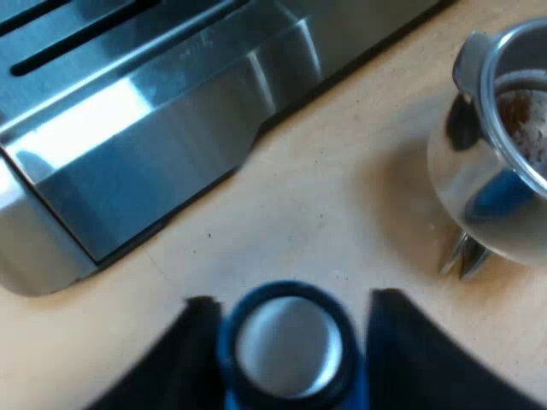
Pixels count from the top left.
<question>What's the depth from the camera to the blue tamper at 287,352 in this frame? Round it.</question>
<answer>9 centimeters</answer>
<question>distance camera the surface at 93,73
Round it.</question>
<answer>13 centimeters</answer>
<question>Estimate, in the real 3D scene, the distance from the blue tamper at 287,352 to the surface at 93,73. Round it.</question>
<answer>9 centimeters</answer>
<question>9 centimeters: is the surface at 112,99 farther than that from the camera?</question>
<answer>yes</answer>
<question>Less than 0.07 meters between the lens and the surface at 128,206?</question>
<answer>no</answer>
